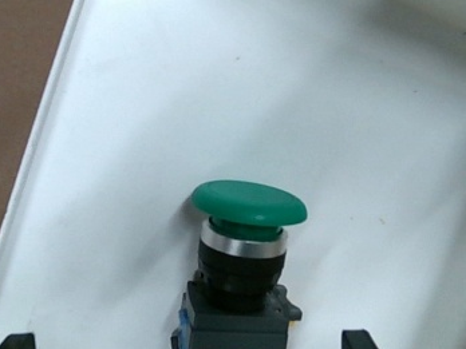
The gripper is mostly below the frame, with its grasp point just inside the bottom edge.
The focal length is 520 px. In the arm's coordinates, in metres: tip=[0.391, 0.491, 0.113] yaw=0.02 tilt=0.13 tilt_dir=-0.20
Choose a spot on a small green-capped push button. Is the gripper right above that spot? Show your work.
Small green-capped push button: at (248, 210)
Going straight down, the gripper lands at: (188, 340)
Offset right in the image ≈ 0.019 m
Offset up in the image ≈ 0.044 m
Image right, in the arm's axes = (cos(yaw), sin(yaw)) = (cos(0.02), sin(0.02)) = (1.000, 0.020)
Image up, in the arm's axes = (-sin(yaw), cos(yaw)) = (-0.020, 1.000)
Move = offset right * image right + offset up * image up = 0.019 * (1.000, 0.020) + 0.044 * (-0.020, 1.000) = (0.018, 0.044) m
New position = tip + move = (0.391, 0.491) + (0.018, 0.044) = (0.409, 0.535) m
Length of the move = sqrt(0.018^2 + 0.044^2) = 0.048 m
Lined up (within 0.02 m)? 0.048 >= 0.02, so no
